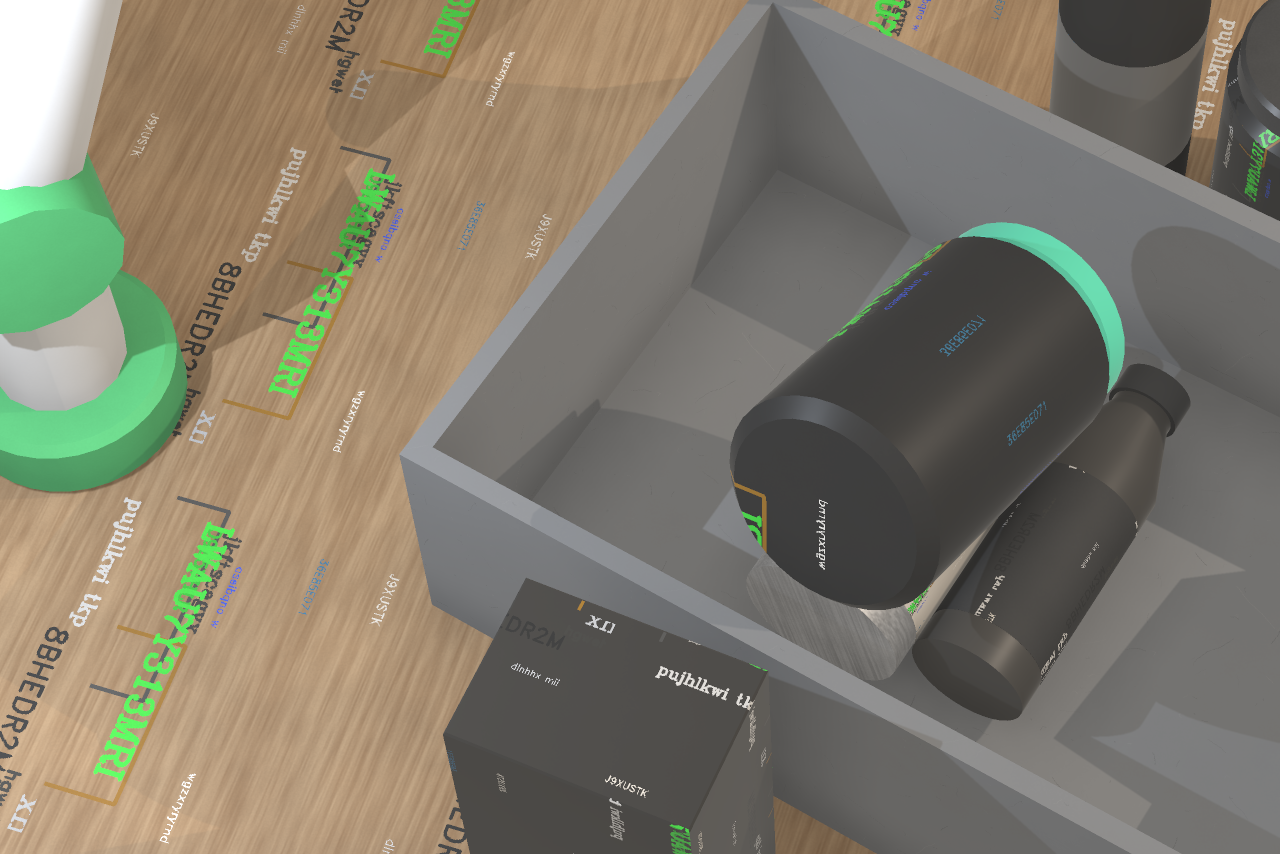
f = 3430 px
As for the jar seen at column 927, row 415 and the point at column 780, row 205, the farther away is the point at column 780, row 205.
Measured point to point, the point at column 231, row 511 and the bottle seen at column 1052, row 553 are 0.3 meters apart.
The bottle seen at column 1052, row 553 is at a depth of 1.3 meters.
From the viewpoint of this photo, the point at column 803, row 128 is 1.4 meters away.
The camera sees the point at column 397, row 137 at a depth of 1.5 meters.
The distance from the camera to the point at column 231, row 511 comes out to 1.4 meters.
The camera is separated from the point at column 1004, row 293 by 1.3 meters.
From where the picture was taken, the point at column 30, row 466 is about 1.4 meters away.
